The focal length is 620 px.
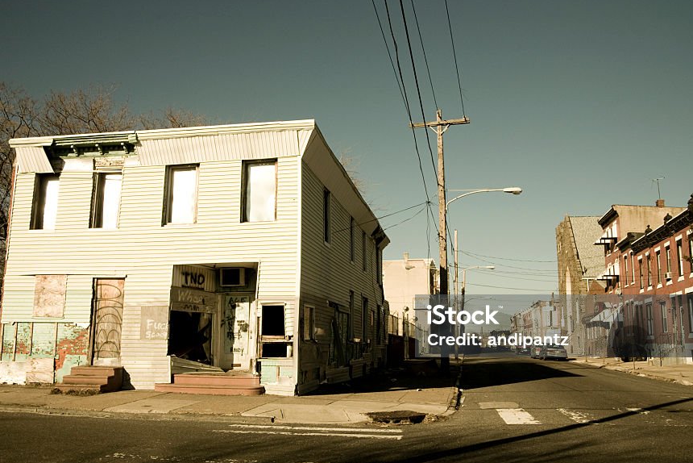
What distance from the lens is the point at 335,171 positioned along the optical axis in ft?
68.8

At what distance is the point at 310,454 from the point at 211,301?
1142cm

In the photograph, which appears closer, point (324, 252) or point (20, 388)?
point (20, 388)

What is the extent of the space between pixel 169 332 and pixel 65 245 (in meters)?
4.41

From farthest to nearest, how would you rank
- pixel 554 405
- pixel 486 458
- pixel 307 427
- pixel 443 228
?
1. pixel 443 228
2. pixel 554 405
3. pixel 307 427
4. pixel 486 458

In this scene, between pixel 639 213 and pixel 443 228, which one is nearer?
pixel 443 228

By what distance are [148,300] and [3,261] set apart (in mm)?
21974

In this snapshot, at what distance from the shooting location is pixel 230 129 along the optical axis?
18107 millimetres

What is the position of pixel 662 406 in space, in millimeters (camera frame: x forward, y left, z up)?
(14906, -7523, -4154)

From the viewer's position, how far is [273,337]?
56.6 feet

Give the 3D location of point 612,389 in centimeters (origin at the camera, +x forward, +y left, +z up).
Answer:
(1960, -831, -494)

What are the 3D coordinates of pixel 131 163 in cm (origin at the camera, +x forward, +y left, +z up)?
(1891, 659, 209)

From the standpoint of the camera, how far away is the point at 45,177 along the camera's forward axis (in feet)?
64.4

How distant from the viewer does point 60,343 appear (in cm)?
1827

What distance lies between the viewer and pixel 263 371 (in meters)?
17.1

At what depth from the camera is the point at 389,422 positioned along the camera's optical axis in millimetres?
12541

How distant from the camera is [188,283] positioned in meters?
18.5

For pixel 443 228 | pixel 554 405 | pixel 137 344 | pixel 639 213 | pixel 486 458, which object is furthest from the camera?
pixel 639 213

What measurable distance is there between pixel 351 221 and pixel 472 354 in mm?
41877

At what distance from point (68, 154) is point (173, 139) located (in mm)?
3671

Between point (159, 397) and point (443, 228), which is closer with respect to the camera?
point (159, 397)

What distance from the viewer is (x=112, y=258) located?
1849cm

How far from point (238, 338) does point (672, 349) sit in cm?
3061
